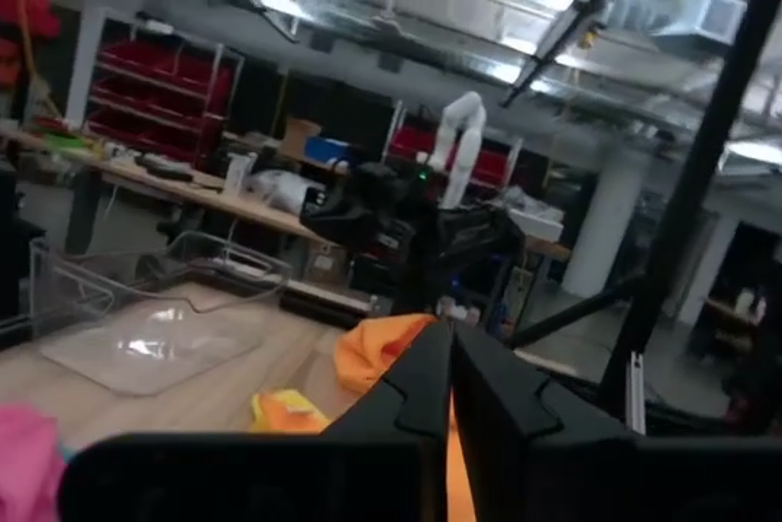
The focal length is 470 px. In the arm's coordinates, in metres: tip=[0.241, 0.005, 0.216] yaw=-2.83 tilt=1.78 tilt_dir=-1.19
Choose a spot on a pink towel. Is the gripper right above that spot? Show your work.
Pink towel: pixel (3, 458)
Going straight down, the gripper lands: below the picture
Gap right in the picture ≈ -0.203 m
Gap up in the picture ≈ 0.145 m
Picture right, in the arm's axes = (cos(yaw), sin(yaw)) = (cos(-2.83), sin(-2.83)) = (-0.952, -0.307)
Picture up, in the arm's axes = (-sin(yaw), cos(yaw)) = (0.307, -0.952)
Move = gap right * picture right + gap up * picture up = -0.203 * (-0.952, -0.307) + 0.145 * (0.307, -0.952) = (0.238, -0.076) m
Target = tip + move = (0.241, 0.005) + (0.238, -0.076) = (0.479, -0.071) m
Distance to move = sqrt(0.238^2 + (-0.076)^2) = 0.250 m
Lined up (within 0.02 m)? 0.250 >= 0.02, so no
